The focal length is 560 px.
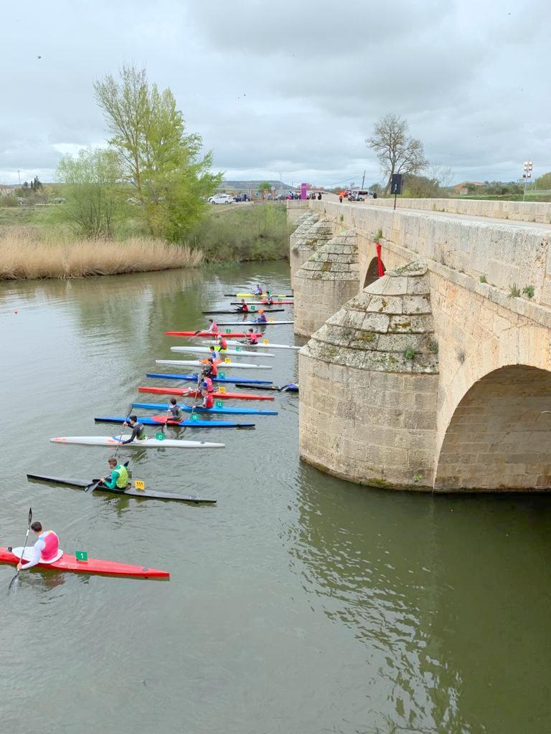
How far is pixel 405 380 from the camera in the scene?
926 centimetres

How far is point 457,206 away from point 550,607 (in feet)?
49.6

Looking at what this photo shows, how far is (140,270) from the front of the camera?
122 feet

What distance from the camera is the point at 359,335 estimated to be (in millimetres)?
9852

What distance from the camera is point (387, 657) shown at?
682 cm

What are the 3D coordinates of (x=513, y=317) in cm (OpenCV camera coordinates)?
(265, -55, 627)

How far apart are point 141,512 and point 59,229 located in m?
34.8

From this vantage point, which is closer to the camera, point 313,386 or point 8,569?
point 8,569

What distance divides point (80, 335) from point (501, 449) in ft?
55.3

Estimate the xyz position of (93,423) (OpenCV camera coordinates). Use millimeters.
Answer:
(-4400, 1363, 13594)

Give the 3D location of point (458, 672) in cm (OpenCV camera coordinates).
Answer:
(217, 362, 665)

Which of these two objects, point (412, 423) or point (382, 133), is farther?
point (382, 133)

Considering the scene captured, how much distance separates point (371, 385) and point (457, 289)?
2.17m

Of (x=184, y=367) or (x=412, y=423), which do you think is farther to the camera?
(x=184, y=367)

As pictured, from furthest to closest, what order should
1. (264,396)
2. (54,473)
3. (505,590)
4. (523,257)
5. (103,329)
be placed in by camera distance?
(103,329), (264,396), (54,473), (505,590), (523,257)

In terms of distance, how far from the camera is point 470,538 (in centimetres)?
895

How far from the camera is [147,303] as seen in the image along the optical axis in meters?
28.0

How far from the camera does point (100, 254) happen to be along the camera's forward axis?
35.1 meters

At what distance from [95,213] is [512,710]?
40038 mm

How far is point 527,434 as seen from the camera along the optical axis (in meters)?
9.23

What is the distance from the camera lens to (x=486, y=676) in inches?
259

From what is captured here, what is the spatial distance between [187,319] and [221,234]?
1965cm

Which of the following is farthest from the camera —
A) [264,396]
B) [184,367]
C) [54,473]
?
[184,367]
